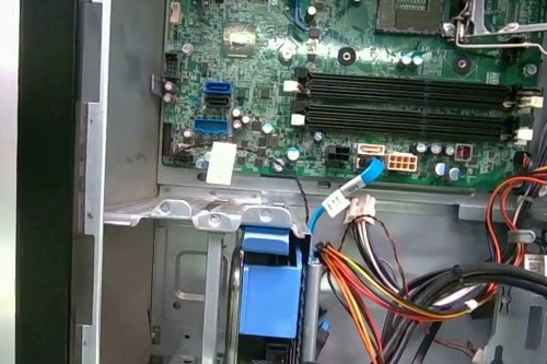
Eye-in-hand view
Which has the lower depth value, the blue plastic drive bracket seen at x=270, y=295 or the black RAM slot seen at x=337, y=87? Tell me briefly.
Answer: The blue plastic drive bracket, by the look of it.
